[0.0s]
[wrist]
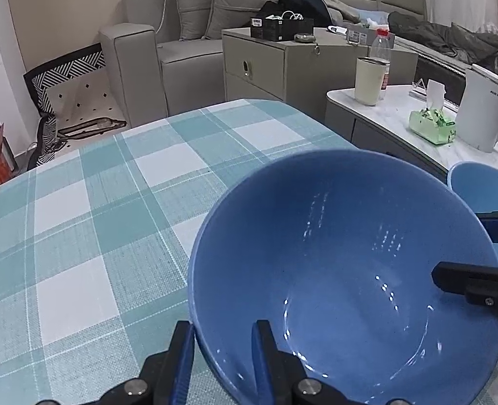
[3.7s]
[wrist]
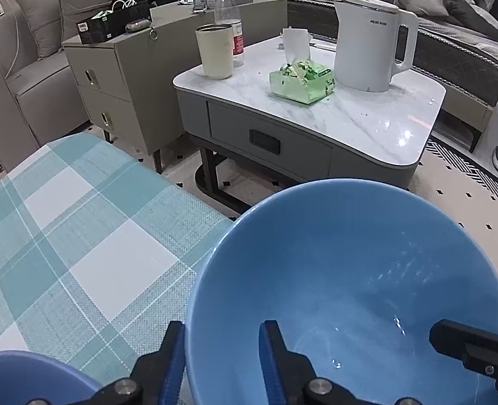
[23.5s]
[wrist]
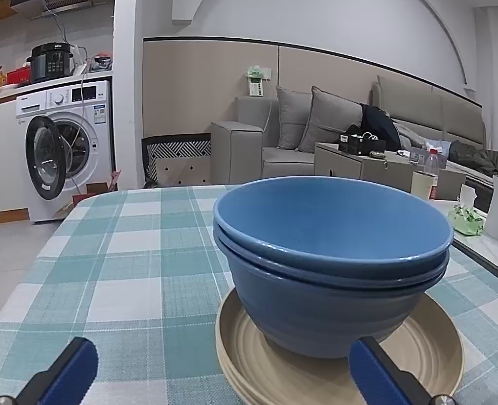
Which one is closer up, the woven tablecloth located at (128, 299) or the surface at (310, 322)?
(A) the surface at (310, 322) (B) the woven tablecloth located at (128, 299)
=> A
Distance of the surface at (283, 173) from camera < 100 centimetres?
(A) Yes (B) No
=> B
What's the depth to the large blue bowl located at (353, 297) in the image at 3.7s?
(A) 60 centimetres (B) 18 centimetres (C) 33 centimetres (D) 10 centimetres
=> B
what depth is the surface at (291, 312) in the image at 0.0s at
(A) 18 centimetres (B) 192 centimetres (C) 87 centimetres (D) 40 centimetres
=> A
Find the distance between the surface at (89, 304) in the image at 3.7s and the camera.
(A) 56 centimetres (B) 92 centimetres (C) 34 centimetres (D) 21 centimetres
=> D
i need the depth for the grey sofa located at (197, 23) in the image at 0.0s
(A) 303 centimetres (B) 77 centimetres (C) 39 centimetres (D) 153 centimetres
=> D
